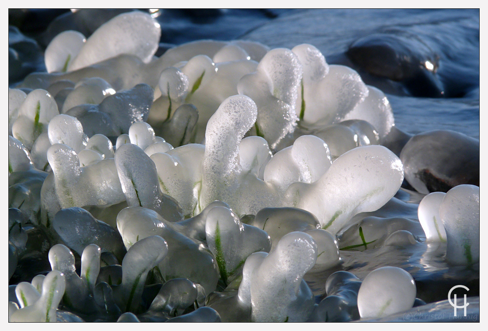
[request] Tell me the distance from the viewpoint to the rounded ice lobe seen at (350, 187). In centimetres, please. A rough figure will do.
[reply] 53
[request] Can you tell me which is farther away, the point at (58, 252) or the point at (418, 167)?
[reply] point at (418, 167)
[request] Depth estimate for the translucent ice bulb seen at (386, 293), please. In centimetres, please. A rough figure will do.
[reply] 44
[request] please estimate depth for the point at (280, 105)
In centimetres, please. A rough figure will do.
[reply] 68
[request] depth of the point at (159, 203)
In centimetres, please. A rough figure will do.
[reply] 53
